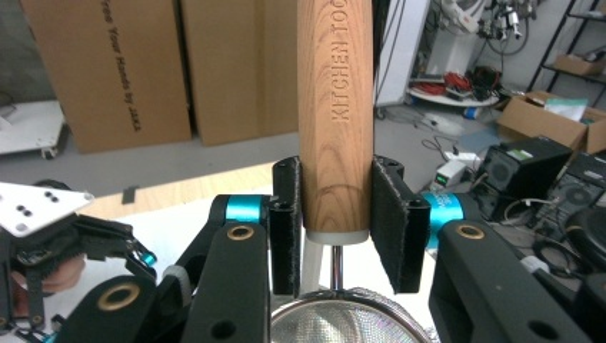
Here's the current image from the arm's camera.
**Question:** Please tell me the depth of the point at (433, 130) as seen from the camera.
(A) 5.23 metres (B) 2.46 metres
**Answer:** (B)

**Question:** Am I right that the point at (132, 245) is closer to the camera than the point at (532, 102), or not?
(A) Yes (B) No
**Answer:** (A)

**Question:** If I'm looking through this camera, how far away is the point at (502, 129)?
(A) 1.48 metres (B) 2.45 metres
**Answer:** (B)

**Question:** For my depth test, please say which of the point at (479, 157) and the point at (116, 159) is the farther object.
(A) the point at (116, 159) (B) the point at (479, 157)
**Answer:** (B)

**Question:** Please report the distance between the lens and the point at (576, 37).
(A) 2.48 metres (B) 5.25 metres
**Answer:** (A)

**Question:** Work out how far the point at (479, 157) is from the point at (502, 129).
(A) 0.63 metres (B) 2.42 metres (C) 0.98 metres (D) 1.54 metres
**Answer:** (A)

